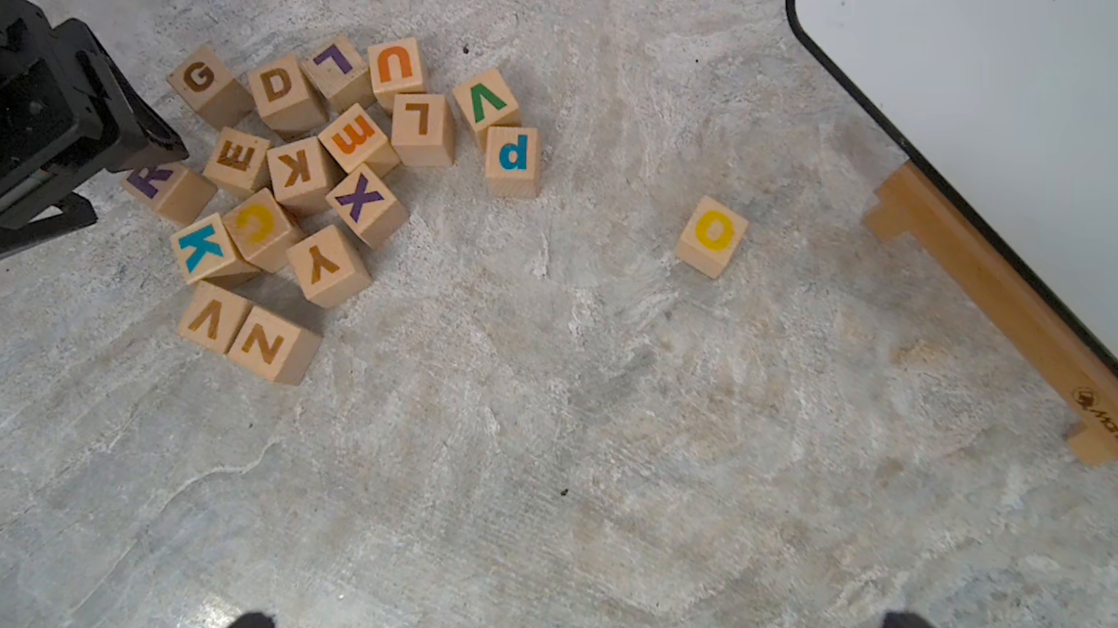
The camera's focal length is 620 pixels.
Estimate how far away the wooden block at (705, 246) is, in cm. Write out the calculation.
Actual size ~ 3.5 cm
Opposite edges: (694, 266), (728, 209)
Size in the image = sqrt((728 - 694)**2 + (266 - 209)**2) = 66 px
Distance = focal length * actual size / size in the image = 620 * 3.5 / 66 = 32.9 cm
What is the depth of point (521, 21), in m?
0.407
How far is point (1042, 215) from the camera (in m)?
0.299
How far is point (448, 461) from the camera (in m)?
0.350
